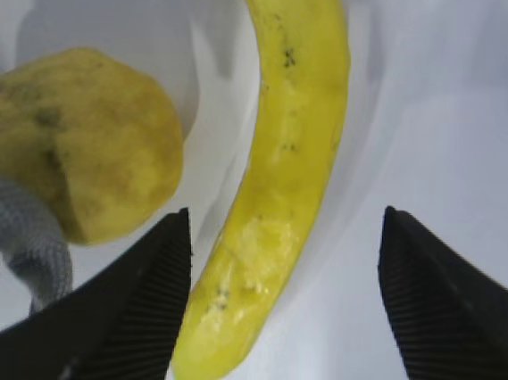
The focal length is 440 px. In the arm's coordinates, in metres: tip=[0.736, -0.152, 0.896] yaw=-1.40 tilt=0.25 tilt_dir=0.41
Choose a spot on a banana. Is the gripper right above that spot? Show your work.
Banana: at (280, 148)
Going straight down, the gripper lands at: (288, 193)
Gap right in the picture ≈ -0.002 m
Gap up in the picture ≈ 0.017 m
Picture right, in the arm's axes = (cos(yaw), sin(yaw)) = (cos(-1.40), sin(-1.40)) = (0.170, -0.985)
Picture up, in the arm's axes = (-sin(yaw), cos(yaw)) = (0.985, 0.170)
Move = gap right × picture right + gap up × picture up = -0.002 × (0.170, -0.985) + 0.017 × (0.985, 0.170) = (0.016, 0.005) m
New position = tip + move = (0.736, -0.152) + (0.016, 0.005) = (0.752, -0.147) m
Length of the move = √(0.016² + 0.005²) = 0.017 m
Lined up (within 0.02 m)? 0.017 < 0.02, so yes
